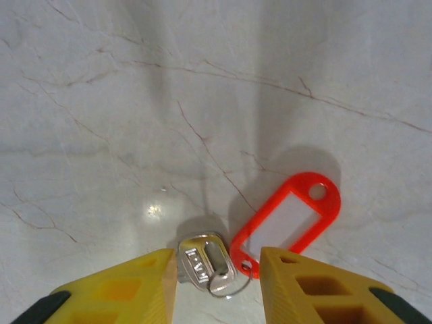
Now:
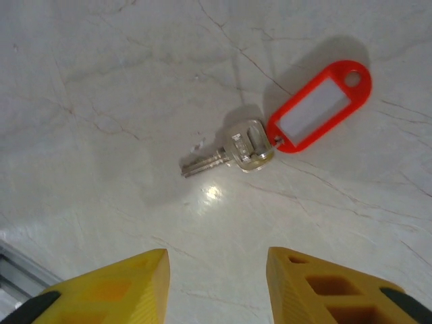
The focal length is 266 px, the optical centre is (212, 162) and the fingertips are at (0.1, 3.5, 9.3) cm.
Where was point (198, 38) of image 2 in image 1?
[171, 146]
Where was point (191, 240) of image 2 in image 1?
out of view
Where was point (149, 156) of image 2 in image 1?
[88, 263]
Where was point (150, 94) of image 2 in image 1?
[98, 193]
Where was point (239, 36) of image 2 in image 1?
[224, 157]
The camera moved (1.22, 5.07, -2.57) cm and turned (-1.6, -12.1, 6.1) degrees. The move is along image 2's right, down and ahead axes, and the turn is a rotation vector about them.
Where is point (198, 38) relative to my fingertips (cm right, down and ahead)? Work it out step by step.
In image 1: (171, 146)
Lens distortion: small
With the camera's turn undone = (171, 146) rotated by (1.6, 12.1, -6.1) degrees = (226, 140)
Parallax in y = 140 - 38 = 102 px
Pixels from centre = 140 - 162 = -22 px
Depth = (focal length · move down - pixels from centre · move ahead) / parallax = (266 · 5.07 - (-22) · (-2.57)) / 102 = (1348.62 - 56.54) / 102 = 1292.08 / 102 = 12.7 cm
Right of the camera = (x - centre x) · depth / focal length = (198 - 212) · 12.7 / 266 = -0.7 cm
Down from the camera = (y - centre y) · depth / focal length = (38 - 162) · 12.7 / 266 = -5.9 cm
From the fingertips = (right, down, depth) - fingertips = (-0.7, -5.9, 12.7) - (0.1, 3.5, 9.3) = (-0.8, -9.4, 3.4) cm
Is that point where the fingertips would close? no
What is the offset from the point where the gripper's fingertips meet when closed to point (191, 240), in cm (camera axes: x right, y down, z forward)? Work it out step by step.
In image 1: out of view, so can't triangulate
Depth ≈ 16.4 cm
Right of the camera = (x - centre x) · depth / focal length = (191 - 212) · 16.4 / 266 = -1.3 cm
Down from the camera = (y - centre y) · depth / focal length = (240 - 162) · 16.4 / 266 = 4.8 cm
From the fingertips = (right, down, depth) - fingertips = (-1.3, 4.8, 16.4) - (0.1, 3.5, 9.3) = (-1.4, 1.3, 7.1) cm
Is that point where the fingertips would close? no
